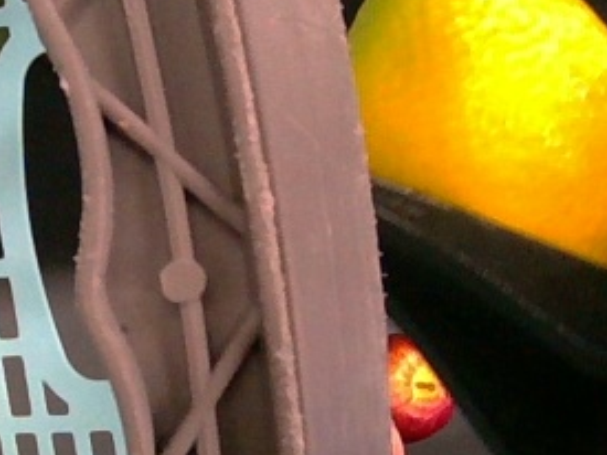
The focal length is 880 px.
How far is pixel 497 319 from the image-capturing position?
0.132 m

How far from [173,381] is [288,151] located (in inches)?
0.81

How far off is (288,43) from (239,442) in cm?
3.1

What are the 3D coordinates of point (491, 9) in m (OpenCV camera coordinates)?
(0.029, -0.035, 0.148)

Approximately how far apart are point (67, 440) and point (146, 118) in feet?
0.817

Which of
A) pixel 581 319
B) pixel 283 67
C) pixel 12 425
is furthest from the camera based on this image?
pixel 12 425

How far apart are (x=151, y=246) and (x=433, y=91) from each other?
0.280 ft

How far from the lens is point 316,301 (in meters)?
0.068

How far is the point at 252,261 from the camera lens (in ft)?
0.220

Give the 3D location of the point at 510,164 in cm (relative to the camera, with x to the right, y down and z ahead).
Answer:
(3.2, -1.0, 14.5)

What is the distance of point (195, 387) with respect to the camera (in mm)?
68

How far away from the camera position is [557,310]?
0.128m

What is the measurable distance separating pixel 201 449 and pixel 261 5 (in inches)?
1.35

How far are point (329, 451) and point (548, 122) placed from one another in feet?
0.306

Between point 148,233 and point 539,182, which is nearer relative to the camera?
point 148,233

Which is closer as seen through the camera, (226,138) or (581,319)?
(226,138)

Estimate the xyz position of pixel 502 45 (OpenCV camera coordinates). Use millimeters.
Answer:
(31, -29, 146)

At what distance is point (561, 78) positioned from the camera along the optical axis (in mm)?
147

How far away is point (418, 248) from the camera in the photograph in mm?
136

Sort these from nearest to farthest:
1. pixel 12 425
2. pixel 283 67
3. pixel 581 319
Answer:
pixel 283 67, pixel 581 319, pixel 12 425

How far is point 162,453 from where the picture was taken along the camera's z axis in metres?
0.069

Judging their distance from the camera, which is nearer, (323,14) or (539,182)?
(323,14)

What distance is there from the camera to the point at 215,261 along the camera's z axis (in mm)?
70
